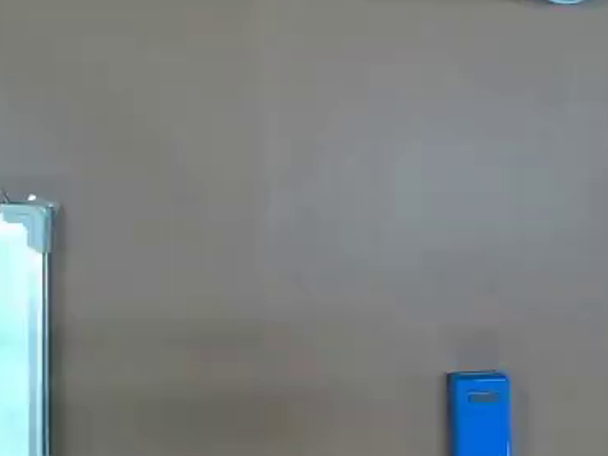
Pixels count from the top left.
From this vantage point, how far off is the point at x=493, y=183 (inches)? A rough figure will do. About 24 in from the camera.
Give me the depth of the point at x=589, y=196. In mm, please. Estimated at 609 mm.
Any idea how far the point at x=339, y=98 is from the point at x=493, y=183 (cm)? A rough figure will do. Best guess: 17 cm.
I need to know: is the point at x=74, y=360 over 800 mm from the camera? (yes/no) no
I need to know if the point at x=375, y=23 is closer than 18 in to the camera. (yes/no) no
